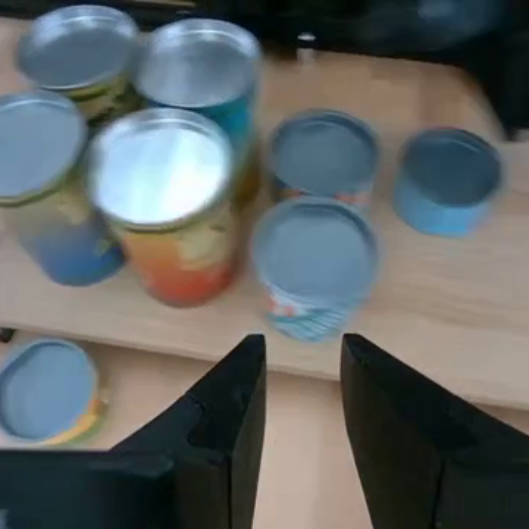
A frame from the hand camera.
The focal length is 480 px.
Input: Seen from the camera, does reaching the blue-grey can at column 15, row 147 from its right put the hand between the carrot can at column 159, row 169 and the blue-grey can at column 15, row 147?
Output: yes
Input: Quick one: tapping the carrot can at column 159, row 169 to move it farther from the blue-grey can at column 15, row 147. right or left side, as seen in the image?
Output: left
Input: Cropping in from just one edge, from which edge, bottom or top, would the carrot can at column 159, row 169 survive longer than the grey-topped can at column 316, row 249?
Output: bottom
